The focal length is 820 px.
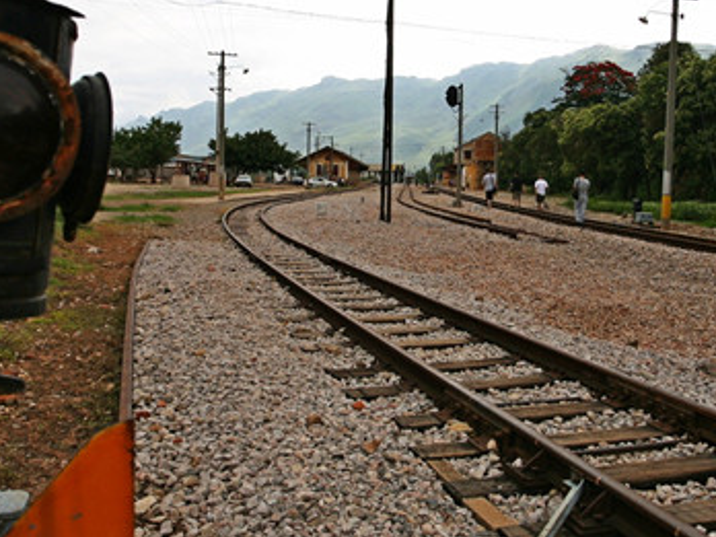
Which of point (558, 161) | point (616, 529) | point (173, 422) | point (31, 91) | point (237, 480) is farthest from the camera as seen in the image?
point (558, 161)

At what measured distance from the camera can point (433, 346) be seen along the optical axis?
694 centimetres

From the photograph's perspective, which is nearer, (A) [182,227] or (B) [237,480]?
(B) [237,480]

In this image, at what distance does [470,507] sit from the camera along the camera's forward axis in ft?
12.5

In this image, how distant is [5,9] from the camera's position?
154cm

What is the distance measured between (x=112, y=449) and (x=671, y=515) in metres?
2.40

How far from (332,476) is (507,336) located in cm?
297

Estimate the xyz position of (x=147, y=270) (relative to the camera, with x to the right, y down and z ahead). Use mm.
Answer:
(-2877, -13, 11856)

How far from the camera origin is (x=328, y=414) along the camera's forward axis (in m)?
5.16

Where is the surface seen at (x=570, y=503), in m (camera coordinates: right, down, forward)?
(0.92, 0.99, 3.53)

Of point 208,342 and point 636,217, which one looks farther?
point 636,217

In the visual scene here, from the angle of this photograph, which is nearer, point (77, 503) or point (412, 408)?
point (77, 503)

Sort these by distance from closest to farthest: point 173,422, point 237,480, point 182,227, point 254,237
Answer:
1. point 237,480
2. point 173,422
3. point 254,237
4. point 182,227

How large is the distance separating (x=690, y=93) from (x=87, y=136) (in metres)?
38.2

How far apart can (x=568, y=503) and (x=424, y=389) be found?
2193mm

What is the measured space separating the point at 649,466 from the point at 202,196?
39.9 meters

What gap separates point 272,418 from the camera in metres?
5.11

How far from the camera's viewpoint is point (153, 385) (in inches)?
230

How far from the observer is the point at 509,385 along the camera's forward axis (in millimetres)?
5654

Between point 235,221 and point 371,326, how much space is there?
1512 centimetres

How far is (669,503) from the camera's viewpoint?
12.2 feet

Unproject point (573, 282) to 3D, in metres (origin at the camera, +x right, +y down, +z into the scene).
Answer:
(3.00, 0.19, 11.20)

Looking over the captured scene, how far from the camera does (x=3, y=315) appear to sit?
1.54 meters
